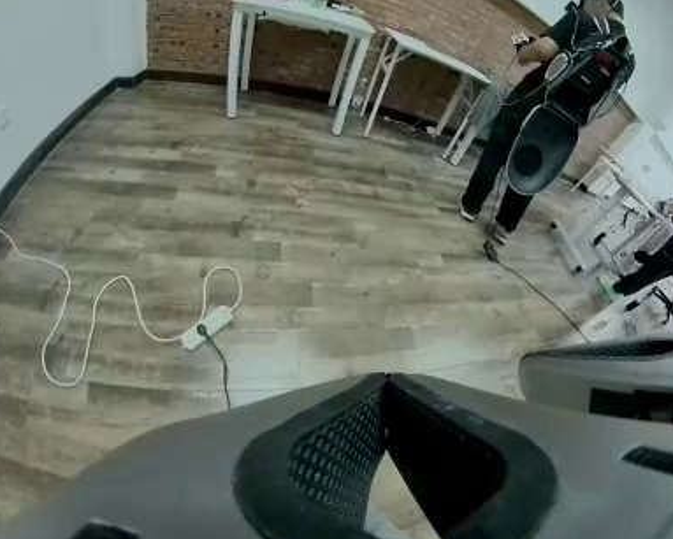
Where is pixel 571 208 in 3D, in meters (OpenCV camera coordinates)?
(2.720, -0.684, 2.317)

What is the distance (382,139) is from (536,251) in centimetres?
145.3

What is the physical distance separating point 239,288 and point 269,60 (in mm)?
1814

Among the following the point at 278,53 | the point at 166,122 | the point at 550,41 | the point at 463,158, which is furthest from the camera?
the point at 463,158

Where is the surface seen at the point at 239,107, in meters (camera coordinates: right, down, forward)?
(-0.717, -1.120, 1.672)

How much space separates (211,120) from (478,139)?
2494 mm

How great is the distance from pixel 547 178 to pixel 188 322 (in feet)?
5.31

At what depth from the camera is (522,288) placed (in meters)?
1.33

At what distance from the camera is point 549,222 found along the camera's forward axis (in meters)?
1.92

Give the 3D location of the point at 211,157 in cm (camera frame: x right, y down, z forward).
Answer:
(-68.5, -58.7, 132.3)

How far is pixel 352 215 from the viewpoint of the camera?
4.348 ft

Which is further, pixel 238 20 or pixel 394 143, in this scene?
pixel 394 143

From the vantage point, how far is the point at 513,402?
6.7 cm

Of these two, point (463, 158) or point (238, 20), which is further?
point (463, 158)

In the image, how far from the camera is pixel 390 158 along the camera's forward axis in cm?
174.4

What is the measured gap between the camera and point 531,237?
1675 millimetres

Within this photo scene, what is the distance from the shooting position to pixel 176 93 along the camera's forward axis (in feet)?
5.31

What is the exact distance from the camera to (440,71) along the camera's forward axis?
70.53 inches

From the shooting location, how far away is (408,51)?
1377mm

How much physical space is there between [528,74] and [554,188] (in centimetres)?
232.2

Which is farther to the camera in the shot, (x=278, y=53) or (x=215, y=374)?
(x=278, y=53)

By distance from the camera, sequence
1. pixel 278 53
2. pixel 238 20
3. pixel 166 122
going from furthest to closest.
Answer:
1. pixel 278 53
2. pixel 166 122
3. pixel 238 20

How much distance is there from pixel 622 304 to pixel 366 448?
2.89 metres
